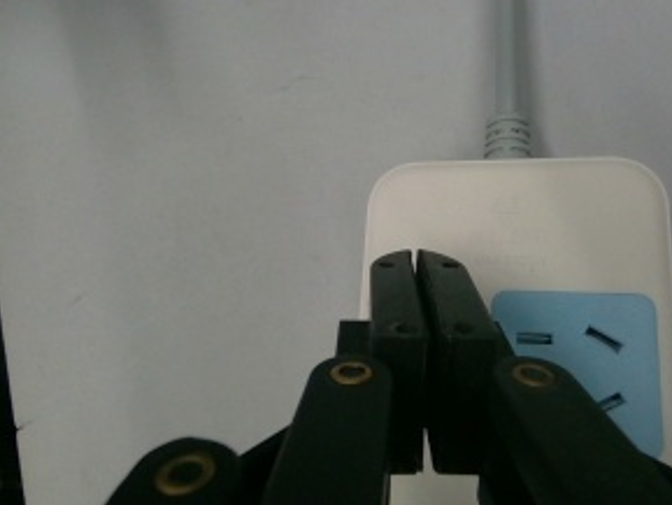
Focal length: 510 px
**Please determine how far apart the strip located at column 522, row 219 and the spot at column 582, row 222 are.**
0.5 inches

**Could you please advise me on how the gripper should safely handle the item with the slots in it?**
Please hold it by its outer casing, keep the metal fingers or any other objects out of the slots, and avoid pulling on the cord.

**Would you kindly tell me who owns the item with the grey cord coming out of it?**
I can't tell who owns it from the photo.

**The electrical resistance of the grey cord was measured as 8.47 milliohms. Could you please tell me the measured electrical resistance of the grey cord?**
8.47 milliohms

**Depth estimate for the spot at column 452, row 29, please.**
6.6 inches

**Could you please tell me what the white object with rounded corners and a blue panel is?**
A power strip

